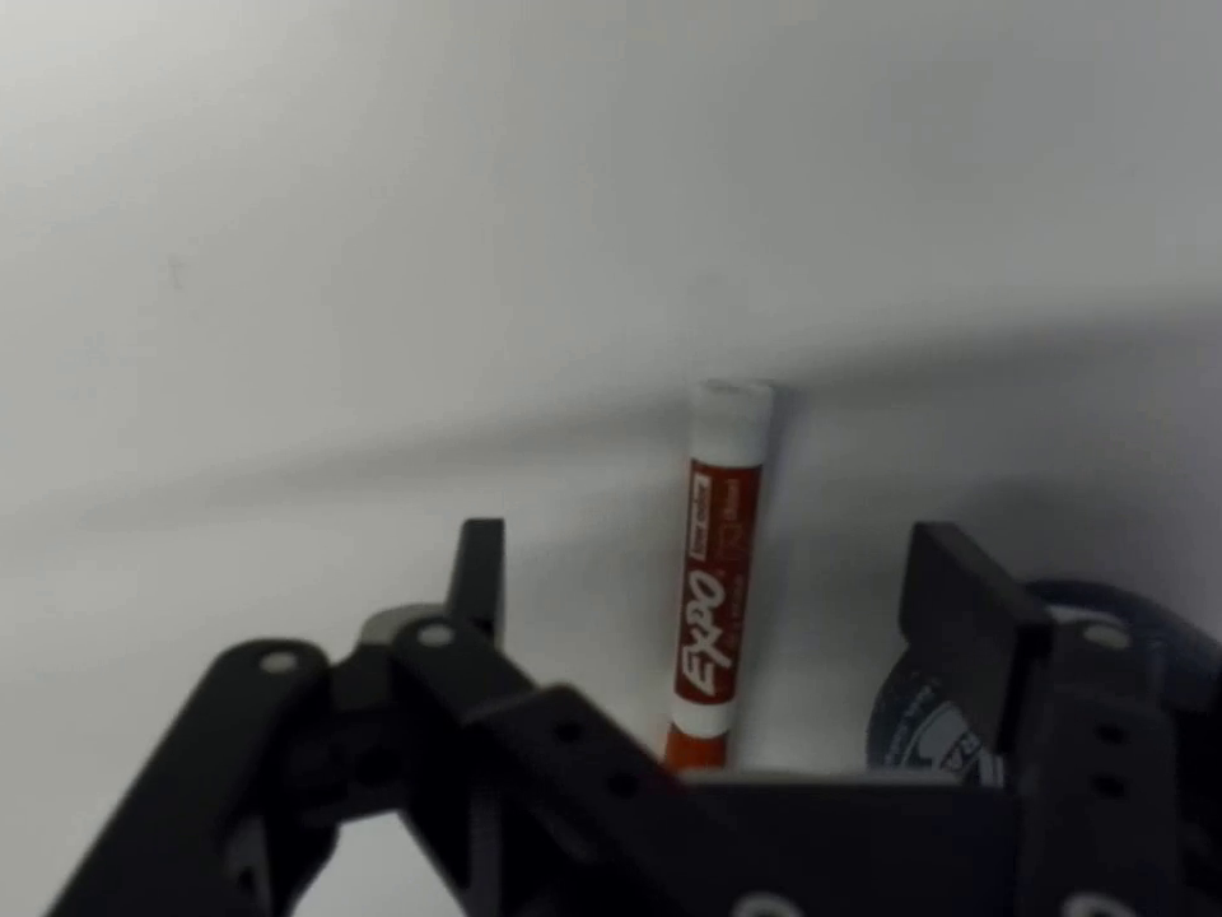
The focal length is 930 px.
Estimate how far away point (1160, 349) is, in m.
0.227
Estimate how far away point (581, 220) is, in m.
0.217
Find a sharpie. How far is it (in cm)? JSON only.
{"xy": [719, 573], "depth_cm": 22.9}
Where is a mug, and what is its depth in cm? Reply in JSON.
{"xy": [926, 720], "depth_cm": 21.8}
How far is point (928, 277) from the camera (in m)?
0.221
